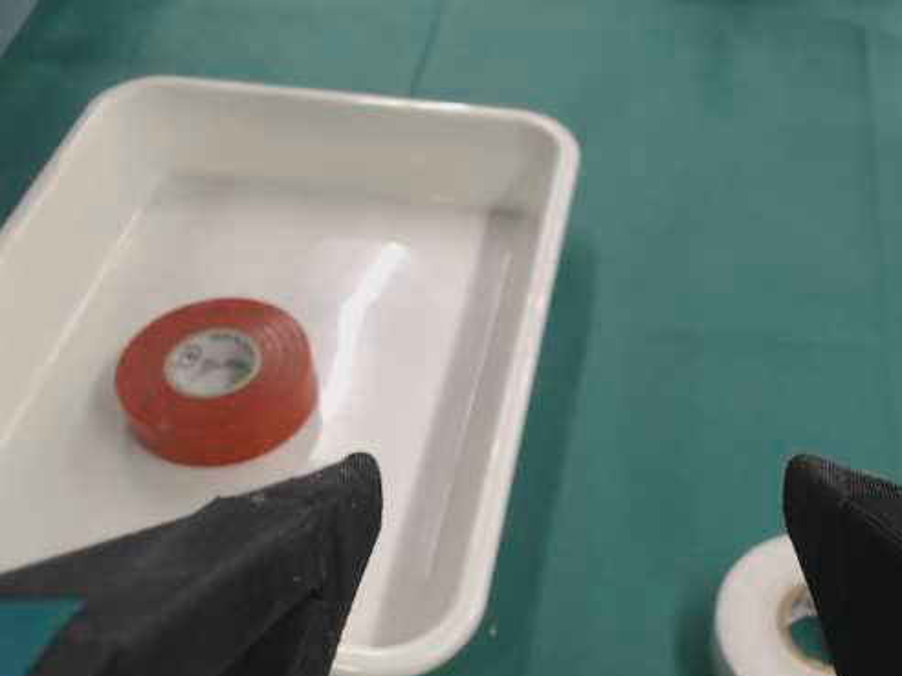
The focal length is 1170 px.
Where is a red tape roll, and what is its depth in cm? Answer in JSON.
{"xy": [217, 385], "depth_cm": 44.5}
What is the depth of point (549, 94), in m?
0.613
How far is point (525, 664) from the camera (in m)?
0.396
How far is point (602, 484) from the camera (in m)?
0.446
